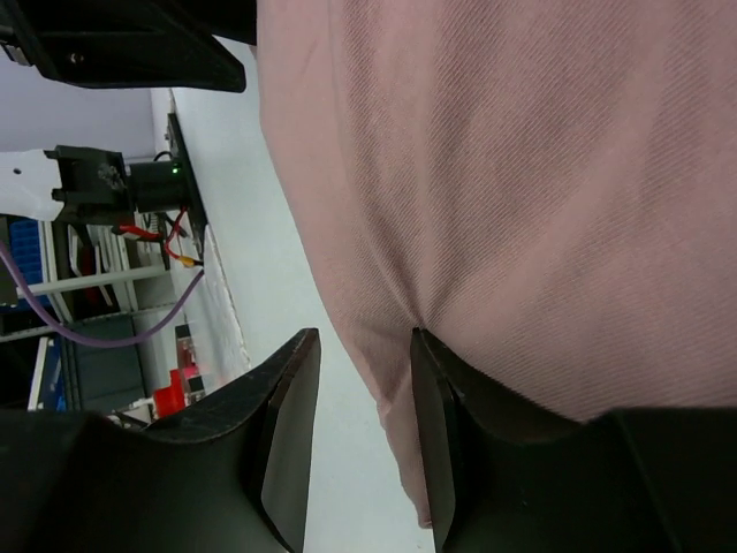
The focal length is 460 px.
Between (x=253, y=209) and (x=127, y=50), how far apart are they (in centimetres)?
14.3

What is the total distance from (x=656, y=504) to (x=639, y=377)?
66mm

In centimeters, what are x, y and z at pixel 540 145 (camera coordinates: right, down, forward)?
(3.7, -2.7, 9.5)

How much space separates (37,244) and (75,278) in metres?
0.241

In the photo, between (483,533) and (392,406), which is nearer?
(483,533)

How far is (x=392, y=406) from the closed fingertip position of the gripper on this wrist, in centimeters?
3.1

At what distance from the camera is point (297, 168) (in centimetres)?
18.6

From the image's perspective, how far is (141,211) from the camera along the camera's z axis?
0.545m

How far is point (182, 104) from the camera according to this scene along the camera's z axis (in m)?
0.534

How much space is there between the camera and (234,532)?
6.7 centimetres

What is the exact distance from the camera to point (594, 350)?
0.310 feet

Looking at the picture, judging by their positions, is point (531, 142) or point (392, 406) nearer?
point (531, 142)

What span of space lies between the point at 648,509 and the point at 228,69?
0.213 meters

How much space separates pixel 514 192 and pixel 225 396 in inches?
3.01

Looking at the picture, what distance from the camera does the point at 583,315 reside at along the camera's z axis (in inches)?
3.75

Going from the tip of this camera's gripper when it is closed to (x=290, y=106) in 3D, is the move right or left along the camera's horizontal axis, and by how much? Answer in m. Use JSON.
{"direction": "left", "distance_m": 0.030}

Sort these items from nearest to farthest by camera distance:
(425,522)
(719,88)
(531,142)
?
(719,88) < (531,142) < (425,522)

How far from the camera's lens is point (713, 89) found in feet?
0.217

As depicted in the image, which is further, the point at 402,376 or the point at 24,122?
the point at 24,122

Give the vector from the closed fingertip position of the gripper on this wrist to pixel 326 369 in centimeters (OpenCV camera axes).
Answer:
(-2.1, 3.1, 9.8)

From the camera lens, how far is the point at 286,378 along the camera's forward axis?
9.8 cm

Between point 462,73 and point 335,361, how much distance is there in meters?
0.162

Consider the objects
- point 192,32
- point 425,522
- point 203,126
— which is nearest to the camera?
point 425,522

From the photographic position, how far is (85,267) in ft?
7.109

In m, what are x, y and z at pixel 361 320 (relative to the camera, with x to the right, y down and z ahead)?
(-0.001, 0.016, 0.161)

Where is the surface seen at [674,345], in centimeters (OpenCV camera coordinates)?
(5.5, 1.2, 7.9)

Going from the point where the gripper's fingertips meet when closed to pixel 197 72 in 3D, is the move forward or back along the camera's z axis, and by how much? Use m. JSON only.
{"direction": "forward", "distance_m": 0.049}
